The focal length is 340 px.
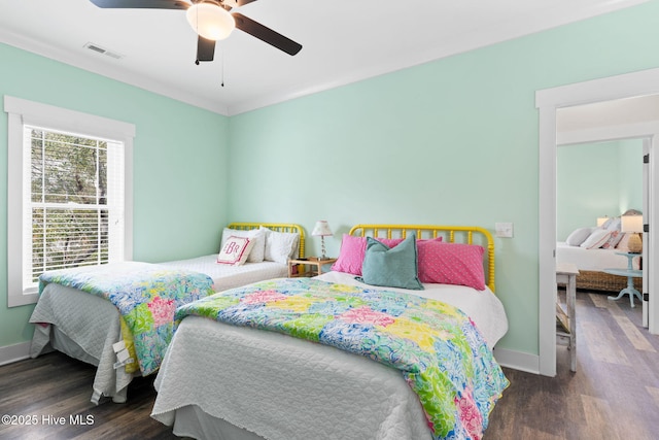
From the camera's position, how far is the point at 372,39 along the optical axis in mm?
2895

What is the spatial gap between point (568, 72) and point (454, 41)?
92cm

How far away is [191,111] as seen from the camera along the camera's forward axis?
419 cm

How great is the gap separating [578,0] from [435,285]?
2255mm

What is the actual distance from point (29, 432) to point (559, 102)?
13.2 feet

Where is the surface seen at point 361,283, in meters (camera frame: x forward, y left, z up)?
(2.63, -0.25, -0.50)

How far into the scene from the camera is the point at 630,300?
14.8 feet

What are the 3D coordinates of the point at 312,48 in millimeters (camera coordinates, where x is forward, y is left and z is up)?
(3041, 153, 1544)

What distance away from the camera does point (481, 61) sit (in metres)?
2.82

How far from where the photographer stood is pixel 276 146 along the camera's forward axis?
13.7 ft

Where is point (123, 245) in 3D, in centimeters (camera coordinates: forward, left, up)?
(357, 219, -27)

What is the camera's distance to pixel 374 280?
2.57 meters

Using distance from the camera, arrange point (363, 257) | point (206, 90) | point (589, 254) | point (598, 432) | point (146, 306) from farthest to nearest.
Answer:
point (589, 254) → point (206, 90) → point (363, 257) → point (146, 306) → point (598, 432)

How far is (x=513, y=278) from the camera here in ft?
8.88

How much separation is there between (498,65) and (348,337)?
2572 millimetres

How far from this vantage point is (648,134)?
344 cm

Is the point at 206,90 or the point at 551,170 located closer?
the point at 551,170

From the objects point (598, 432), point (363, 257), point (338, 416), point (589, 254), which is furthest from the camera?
point (589, 254)

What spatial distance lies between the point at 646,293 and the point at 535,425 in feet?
9.11

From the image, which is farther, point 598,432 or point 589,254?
point 589,254

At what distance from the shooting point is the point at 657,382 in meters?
2.42

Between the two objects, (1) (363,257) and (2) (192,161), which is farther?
(2) (192,161)

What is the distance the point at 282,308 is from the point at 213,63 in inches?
107
